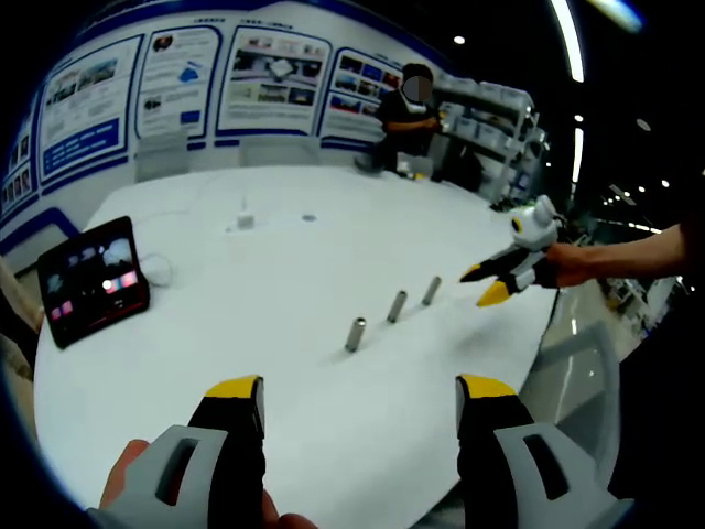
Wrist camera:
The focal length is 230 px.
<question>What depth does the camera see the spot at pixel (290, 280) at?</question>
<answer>15in</answer>
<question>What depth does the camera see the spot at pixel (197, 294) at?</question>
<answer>12in</answer>
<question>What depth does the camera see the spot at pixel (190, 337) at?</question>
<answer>10in</answer>
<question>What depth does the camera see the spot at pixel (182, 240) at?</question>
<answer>16in</answer>
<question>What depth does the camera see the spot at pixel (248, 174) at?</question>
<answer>32in</answer>
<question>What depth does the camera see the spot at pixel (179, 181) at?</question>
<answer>26in</answer>
